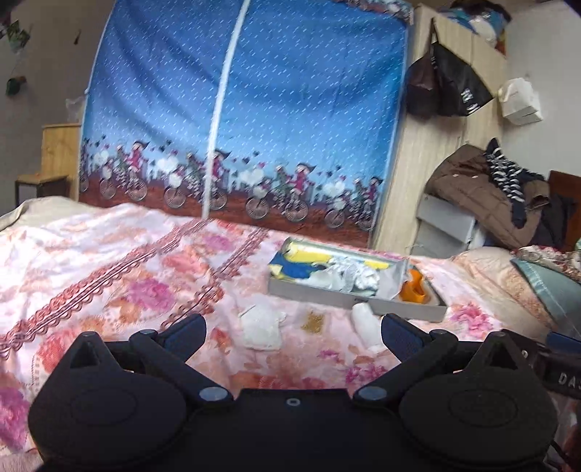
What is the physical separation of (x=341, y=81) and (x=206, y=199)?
836 mm

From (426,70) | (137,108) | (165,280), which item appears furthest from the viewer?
(137,108)

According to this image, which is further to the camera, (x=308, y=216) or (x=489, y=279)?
(x=308, y=216)

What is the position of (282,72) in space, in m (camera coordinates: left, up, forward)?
(0.049, 0.786, 1.021)

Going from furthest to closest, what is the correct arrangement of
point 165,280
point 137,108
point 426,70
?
1. point 137,108
2. point 426,70
3. point 165,280

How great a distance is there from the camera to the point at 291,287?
469 millimetres

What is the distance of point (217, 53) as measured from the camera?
96.8 cm

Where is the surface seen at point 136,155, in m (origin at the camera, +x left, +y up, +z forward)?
(0.770, 0.457, 1.115)

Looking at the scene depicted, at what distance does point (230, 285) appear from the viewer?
485 mm

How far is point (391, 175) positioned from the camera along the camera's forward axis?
126.8cm

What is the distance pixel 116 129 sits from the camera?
1.06 meters

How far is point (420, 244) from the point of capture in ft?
4.33

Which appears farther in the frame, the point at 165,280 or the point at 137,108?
the point at 137,108

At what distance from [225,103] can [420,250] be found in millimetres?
1197

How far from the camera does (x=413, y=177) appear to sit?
1270 mm

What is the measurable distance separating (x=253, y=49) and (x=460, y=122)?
1.12m

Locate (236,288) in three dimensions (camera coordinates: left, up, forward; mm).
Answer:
(103, -71, 482)

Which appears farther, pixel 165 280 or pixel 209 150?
pixel 209 150

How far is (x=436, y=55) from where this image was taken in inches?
33.54

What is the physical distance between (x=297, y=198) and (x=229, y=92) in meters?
0.59

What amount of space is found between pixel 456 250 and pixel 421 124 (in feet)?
2.15

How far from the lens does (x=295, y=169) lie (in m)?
1.18

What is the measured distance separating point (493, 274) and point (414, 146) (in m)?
0.75
